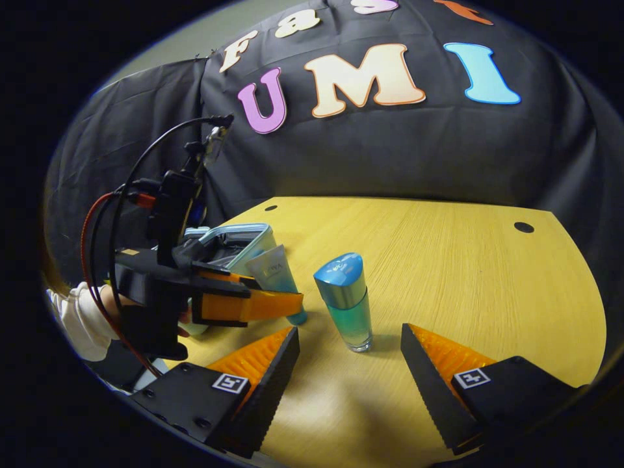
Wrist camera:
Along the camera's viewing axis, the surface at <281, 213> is 0.767 meters out.
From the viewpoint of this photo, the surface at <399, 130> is 0.516 meters away.
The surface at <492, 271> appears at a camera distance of 0.250 meters.
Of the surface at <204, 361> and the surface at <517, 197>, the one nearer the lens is the surface at <204, 361>.
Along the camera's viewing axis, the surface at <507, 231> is 0.322 meters out.
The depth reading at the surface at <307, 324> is 0.283 meters.
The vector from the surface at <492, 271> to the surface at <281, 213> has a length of 0.681 meters.
